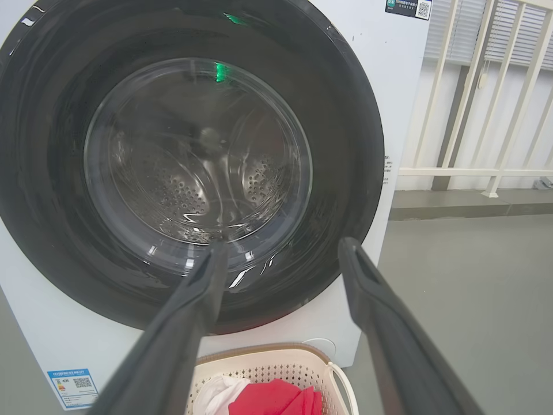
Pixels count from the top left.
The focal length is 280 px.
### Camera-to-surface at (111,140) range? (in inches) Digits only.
14.9

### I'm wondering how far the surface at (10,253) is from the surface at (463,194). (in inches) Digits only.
78.9

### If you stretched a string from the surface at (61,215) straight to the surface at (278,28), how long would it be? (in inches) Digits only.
13.6

